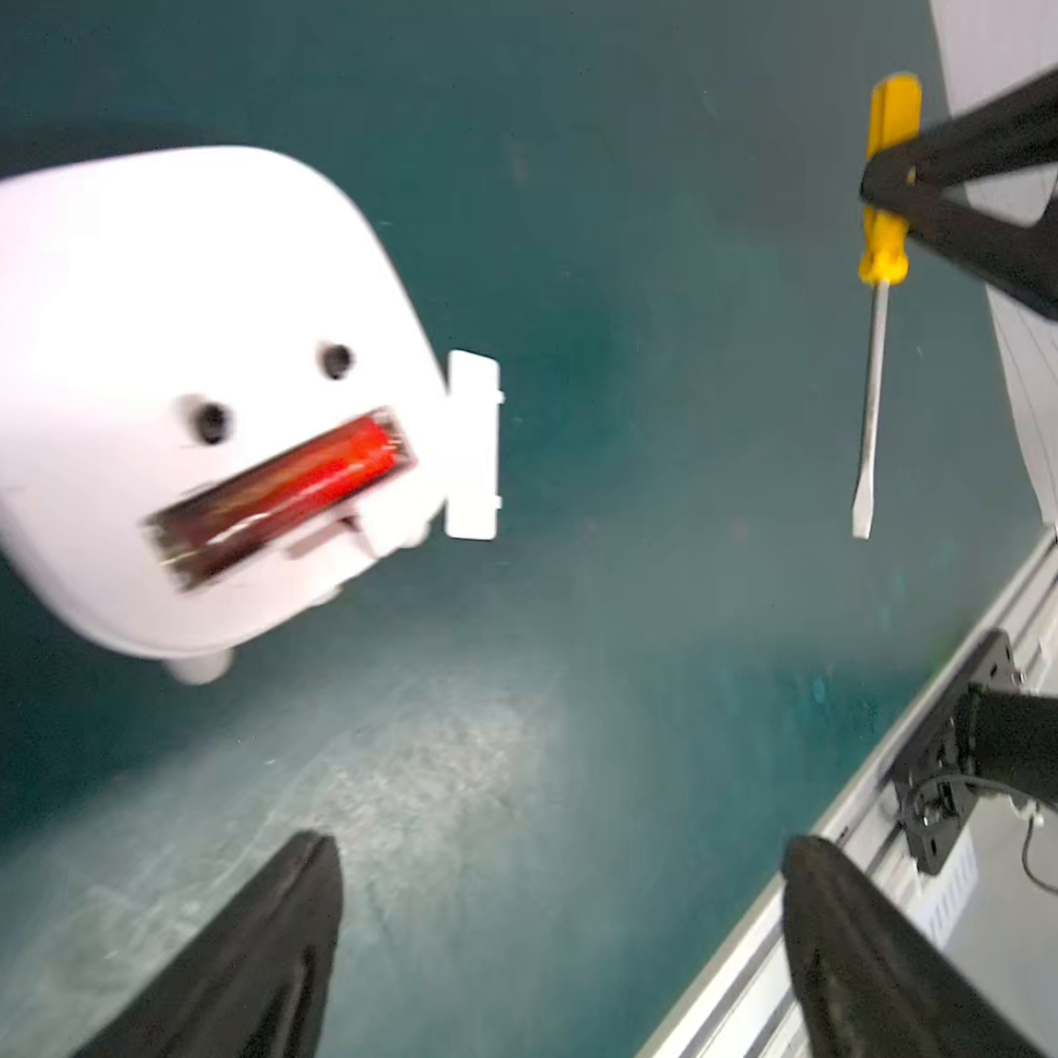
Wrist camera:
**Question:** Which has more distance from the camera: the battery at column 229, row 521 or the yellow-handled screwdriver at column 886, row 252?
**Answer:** the yellow-handled screwdriver

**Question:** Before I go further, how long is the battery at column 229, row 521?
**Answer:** 5.3 cm

